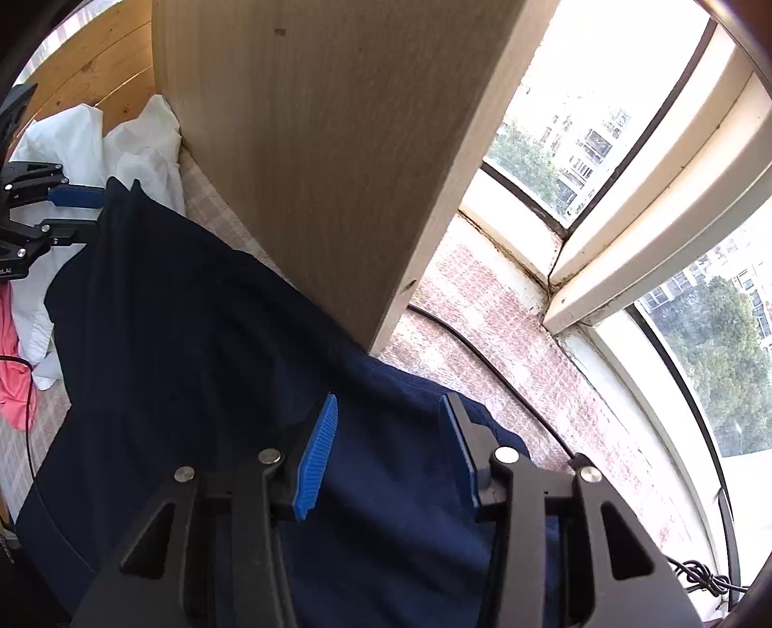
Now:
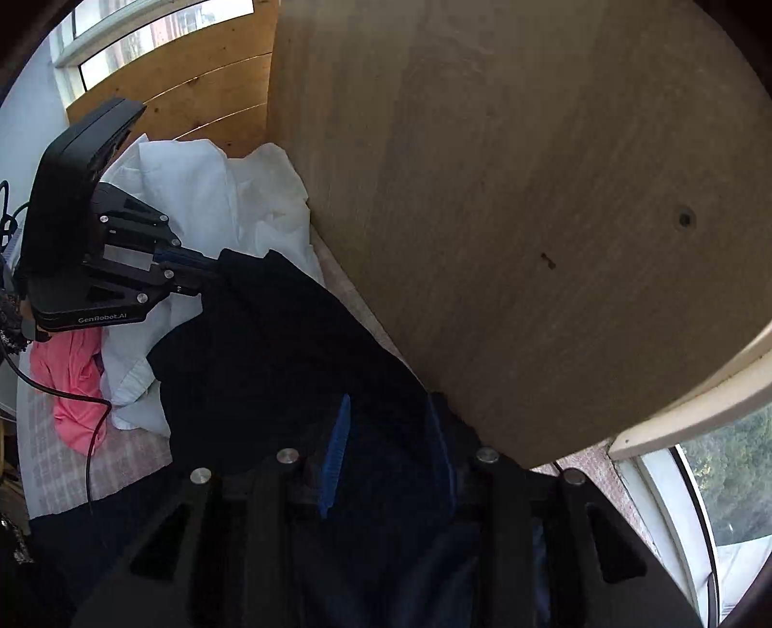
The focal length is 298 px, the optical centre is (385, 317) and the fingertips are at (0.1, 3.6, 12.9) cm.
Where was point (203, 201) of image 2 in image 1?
[75, 150]
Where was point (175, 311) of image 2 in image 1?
[59, 258]
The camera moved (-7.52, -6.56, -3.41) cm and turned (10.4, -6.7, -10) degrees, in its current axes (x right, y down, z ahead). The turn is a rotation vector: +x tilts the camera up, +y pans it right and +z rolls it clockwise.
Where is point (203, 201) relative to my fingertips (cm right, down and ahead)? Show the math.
In image 1: (75, 150)
Lens distortion: too large to triangulate
Estimated depth ≈ 21.1 cm
Right of the camera ≈ -16.0 cm
Down from the camera ≈ -10.2 cm
From the fingertips = (right, down, depth) - fingertips = (-16.0, -10.2, 21.1) - (0.1, 3.6, 12.9) = (-16.1, -13.8, 8.2) cm
Between the fingers? no
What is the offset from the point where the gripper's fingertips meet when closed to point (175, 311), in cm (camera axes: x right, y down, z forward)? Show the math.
In image 1: (59, 258)
Lens distortion: too large to triangulate
Estimated depth ≈ 22.2 cm
Right of the camera ≈ -19.2 cm
Down from the camera ≈ -0.6 cm
From the fingertips = (right, down, depth) - fingertips = (-19.2, -0.6, 22.2) - (0.1, 3.6, 12.9) = (-19.3, -4.2, 9.3) cm
Between the fingers? no
